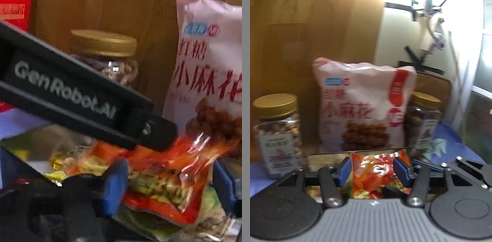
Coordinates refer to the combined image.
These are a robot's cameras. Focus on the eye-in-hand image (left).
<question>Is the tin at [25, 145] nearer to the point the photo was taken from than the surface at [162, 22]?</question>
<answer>Yes.</answer>
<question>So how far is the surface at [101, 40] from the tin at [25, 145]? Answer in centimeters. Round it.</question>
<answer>18 cm.</answer>
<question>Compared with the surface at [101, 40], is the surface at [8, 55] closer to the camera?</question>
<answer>Yes.</answer>
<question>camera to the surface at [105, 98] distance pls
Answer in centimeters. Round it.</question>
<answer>9 cm.</answer>
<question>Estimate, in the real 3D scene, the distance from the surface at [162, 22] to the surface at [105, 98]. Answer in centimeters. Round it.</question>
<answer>31 cm.</answer>
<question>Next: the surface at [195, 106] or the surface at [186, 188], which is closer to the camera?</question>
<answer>The surface at [186, 188].</answer>
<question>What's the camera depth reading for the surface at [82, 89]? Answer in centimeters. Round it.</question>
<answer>8 cm.</answer>
